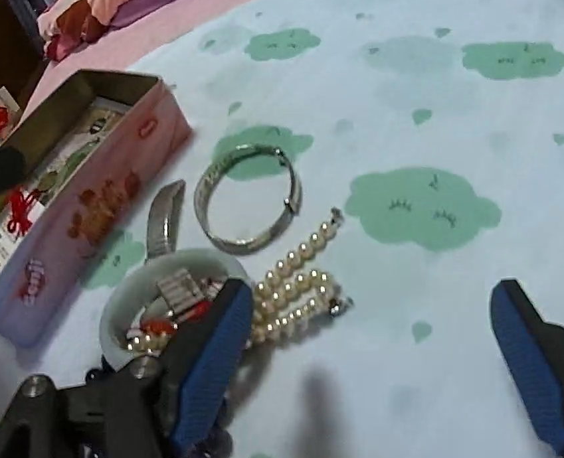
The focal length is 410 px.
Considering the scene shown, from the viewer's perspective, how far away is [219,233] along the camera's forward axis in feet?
0.697

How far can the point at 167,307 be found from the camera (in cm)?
17.2

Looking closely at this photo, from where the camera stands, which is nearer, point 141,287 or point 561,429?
point 561,429

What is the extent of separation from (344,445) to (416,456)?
0.025 m

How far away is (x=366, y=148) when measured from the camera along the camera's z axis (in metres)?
0.207

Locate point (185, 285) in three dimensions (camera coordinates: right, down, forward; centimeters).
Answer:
(-4.3, 2.5, 17.4)

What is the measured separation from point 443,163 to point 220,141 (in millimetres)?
144

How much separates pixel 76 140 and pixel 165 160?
13.0cm

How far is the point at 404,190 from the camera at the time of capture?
0.594 feet

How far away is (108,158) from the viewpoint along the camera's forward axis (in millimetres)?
234

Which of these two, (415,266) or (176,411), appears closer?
(176,411)

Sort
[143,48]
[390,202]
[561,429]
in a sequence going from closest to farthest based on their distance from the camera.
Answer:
[561,429] < [390,202] < [143,48]

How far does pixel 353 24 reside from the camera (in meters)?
0.283

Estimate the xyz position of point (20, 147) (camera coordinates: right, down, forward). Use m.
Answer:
(-0.238, -0.062, 0.304)

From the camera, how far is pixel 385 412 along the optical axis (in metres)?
0.129

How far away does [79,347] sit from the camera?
0.201 meters

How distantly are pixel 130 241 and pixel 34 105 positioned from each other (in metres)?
1.081
